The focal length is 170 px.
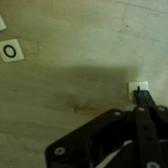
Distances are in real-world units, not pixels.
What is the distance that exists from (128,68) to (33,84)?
0.317ft

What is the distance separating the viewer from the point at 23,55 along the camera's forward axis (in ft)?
0.55

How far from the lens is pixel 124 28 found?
0.14 m

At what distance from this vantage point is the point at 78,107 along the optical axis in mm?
186

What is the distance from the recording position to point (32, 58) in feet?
0.55

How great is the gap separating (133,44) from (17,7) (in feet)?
0.34

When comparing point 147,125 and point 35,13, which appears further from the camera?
point 35,13

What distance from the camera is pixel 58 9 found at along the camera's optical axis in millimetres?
146

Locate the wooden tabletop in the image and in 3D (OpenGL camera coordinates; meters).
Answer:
(89, 34), at (0.005, 0.043, -0.151)

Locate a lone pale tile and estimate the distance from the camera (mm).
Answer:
(132,85), 165 mm

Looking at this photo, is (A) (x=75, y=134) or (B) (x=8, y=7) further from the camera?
(B) (x=8, y=7)

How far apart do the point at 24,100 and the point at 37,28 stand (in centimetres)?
7.8

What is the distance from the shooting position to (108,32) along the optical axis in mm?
148

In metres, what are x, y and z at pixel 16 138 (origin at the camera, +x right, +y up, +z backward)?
(-0.079, -0.064, -0.217)

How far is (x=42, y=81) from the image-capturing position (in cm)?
17.8

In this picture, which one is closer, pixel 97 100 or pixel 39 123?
pixel 97 100

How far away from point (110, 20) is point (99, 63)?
1.56 inches

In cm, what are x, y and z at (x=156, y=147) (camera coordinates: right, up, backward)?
(3.3, -3.0, -7.5)

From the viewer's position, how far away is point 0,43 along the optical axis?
163 mm
